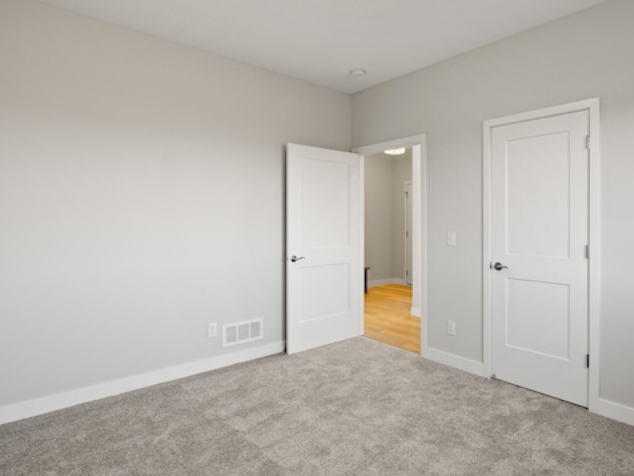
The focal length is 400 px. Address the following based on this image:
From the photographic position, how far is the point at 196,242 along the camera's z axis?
3.54 m

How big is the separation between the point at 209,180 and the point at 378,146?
1.80m

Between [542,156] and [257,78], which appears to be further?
[257,78]

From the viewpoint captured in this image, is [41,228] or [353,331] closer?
[41,228]

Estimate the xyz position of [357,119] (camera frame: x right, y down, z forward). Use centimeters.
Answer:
(48, -137, 453)

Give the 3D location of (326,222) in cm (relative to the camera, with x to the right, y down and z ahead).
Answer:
(12, -18, 426)

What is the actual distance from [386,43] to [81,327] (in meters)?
3.16

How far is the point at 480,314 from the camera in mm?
3334

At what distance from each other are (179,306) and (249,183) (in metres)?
1.25

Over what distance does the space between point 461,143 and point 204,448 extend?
2946mm

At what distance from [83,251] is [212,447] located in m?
1.64

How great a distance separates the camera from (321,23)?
2.93 meters

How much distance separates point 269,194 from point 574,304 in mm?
2755

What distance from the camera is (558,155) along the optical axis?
275cm

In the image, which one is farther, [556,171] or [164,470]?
[556,171]

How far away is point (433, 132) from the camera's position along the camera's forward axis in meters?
3.64

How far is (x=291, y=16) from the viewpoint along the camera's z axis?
112 inches

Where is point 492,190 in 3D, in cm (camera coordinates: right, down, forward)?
(145, -40, 318)

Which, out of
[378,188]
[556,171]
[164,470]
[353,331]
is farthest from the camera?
[378,188]

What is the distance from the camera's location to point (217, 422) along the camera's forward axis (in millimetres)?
2694

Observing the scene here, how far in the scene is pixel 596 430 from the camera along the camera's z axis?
7.89 ft

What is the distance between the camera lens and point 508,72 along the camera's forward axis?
304 cm

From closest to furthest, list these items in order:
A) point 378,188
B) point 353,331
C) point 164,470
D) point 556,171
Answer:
point 164,470 < point 556,171 < point 353,331 < point 378,188
